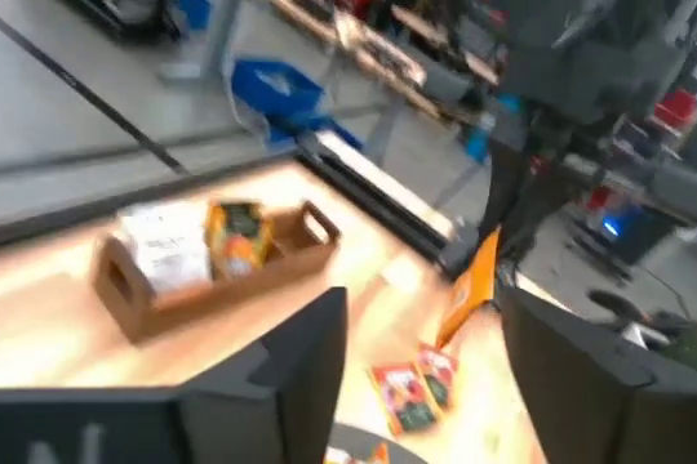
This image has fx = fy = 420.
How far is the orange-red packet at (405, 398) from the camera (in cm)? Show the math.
True size ≈ 7.4 cm
Edges: (392, 364), (417, 429)
Size in the image = √((417 − 392)² + (429 − 364)²) = 70 px
Depth = focal length × true size / size in the image = 420 × 7.4 / 70 = 44.4 cm
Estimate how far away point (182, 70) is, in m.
2.66
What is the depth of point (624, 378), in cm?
6.1
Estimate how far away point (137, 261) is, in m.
0.34
